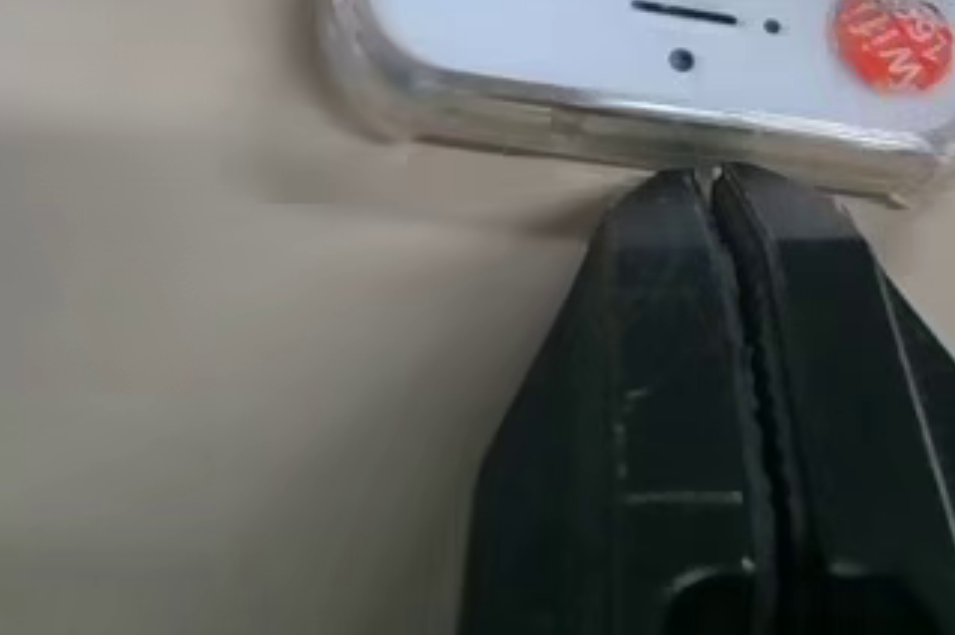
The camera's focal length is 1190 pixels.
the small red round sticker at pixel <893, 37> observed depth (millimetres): 106
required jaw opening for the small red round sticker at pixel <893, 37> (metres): 0.012
